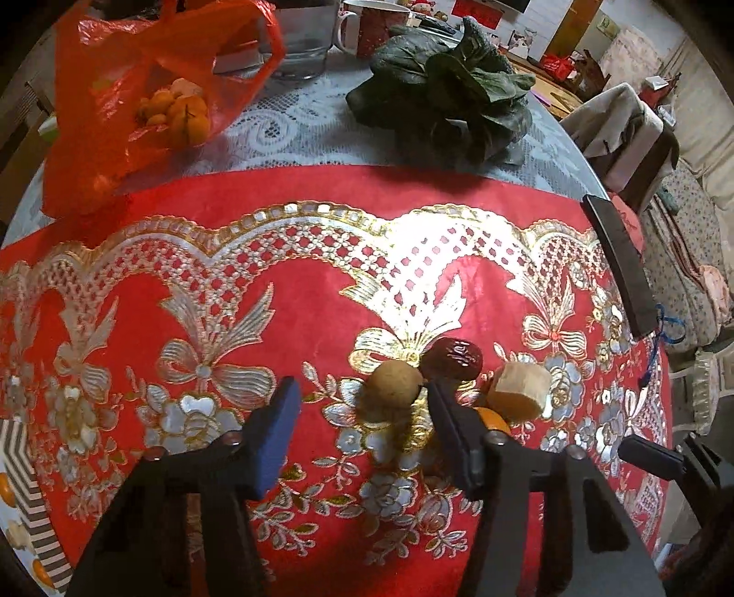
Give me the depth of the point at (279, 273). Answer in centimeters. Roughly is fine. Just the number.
15

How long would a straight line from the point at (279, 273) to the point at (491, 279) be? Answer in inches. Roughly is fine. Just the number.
5

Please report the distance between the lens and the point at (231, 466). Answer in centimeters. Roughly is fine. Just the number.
6

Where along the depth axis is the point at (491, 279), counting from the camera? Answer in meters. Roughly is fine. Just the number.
0.17

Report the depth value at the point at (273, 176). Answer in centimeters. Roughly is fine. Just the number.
17

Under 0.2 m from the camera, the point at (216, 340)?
yes

